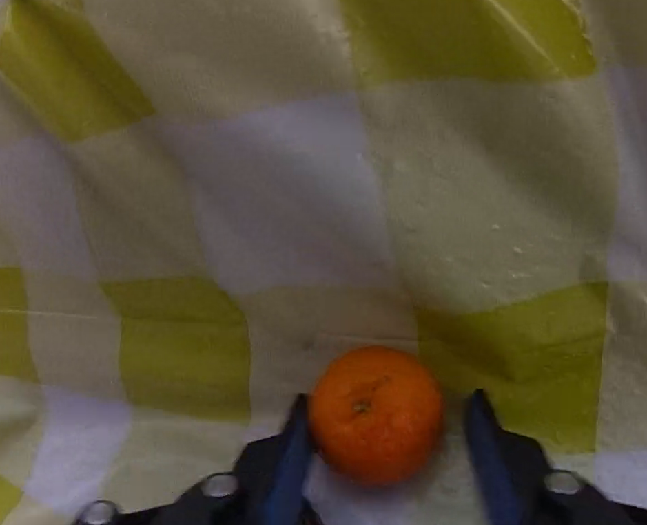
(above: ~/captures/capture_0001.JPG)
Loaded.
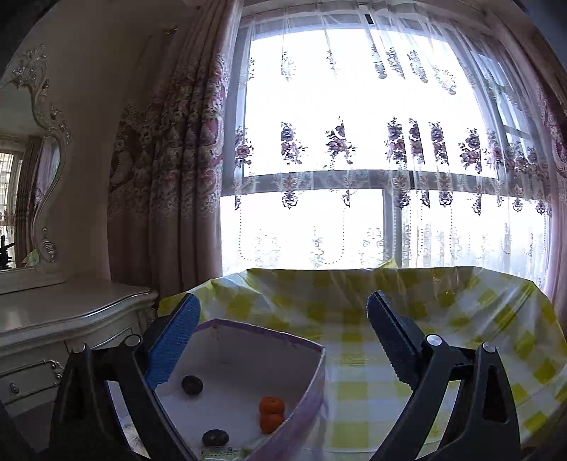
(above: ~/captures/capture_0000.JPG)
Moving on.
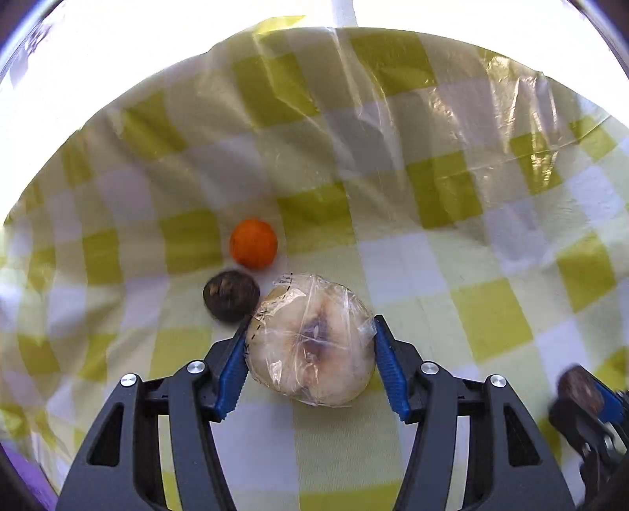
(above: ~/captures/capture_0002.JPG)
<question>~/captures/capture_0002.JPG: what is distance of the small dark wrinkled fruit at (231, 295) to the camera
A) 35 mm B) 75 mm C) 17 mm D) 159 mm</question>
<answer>D</answer>
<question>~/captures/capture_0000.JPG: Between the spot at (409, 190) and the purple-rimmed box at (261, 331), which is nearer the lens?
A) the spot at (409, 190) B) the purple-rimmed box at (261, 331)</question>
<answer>B</answer>
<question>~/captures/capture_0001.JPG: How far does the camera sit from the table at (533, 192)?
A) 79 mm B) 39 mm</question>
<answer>A</answer>
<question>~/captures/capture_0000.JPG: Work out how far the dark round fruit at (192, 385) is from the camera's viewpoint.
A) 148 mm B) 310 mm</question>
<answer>B</answer>
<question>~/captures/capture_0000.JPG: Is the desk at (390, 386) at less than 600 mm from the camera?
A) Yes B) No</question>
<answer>A</answer>
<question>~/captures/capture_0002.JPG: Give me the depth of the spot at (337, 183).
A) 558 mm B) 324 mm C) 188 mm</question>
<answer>C</answer>
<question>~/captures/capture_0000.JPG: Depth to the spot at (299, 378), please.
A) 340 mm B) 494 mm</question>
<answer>A</answer>
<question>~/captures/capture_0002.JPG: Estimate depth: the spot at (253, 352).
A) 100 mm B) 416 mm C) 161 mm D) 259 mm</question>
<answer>A</answer>
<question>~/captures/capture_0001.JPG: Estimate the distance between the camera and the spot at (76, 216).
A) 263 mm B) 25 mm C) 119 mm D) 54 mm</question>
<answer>C</answer>
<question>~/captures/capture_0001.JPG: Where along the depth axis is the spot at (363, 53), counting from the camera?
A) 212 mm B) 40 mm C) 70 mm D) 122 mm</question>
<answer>C</answer>
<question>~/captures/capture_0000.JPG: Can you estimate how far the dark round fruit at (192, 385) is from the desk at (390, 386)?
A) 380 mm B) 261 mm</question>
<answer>A</answer>
